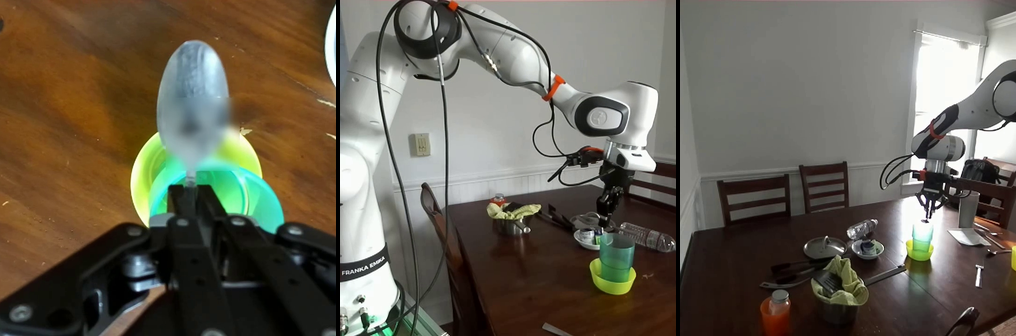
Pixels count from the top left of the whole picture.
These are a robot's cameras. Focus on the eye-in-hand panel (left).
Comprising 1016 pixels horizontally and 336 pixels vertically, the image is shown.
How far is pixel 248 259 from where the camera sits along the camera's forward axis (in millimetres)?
104

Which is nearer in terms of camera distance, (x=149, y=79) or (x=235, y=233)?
(x=235, y=233)

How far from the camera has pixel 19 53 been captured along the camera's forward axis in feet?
1.068

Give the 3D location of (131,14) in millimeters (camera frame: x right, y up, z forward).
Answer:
(-36, 149, 332)

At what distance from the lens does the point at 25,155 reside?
0.341 m

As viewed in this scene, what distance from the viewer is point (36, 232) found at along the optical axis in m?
0.355

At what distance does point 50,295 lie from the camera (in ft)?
0.284

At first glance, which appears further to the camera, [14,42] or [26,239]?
[26,239]

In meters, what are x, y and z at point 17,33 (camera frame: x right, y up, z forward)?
(-0.148, 0.133, 0.322)

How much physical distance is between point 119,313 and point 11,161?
10.87 inches

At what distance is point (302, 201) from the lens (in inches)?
14.97

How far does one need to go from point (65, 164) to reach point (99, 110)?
67 millimetres

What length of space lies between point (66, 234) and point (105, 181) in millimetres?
72

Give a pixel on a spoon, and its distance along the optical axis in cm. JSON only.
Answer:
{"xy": [193, 88], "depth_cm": 16.8}

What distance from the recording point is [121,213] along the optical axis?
362mm

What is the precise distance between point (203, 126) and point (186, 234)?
0.220 feet

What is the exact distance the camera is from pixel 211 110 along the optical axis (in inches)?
6.68

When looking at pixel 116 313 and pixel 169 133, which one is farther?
pixel 169 133
